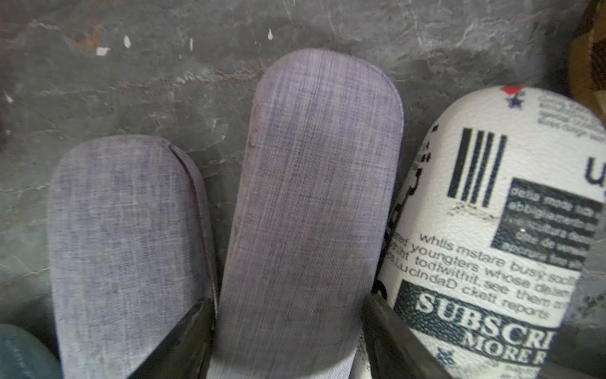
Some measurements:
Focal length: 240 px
At what distance from the camera does the surface at (109, 262) appear?
(a) 0.088 meters
(b) 0.053 meters
(c) 0.032 meters
(a) 0.088 meters
Checking: how far is the surface at (353, 1) from my camera right now?
(a) 0.110 meters
(b) 0.073 meters
(a) 0.110 meters
depth from camera for the newspaper-print case near (495, 235)
(a) 0.082 meters
(b) 0.048 meters
(a) 0.082 meters
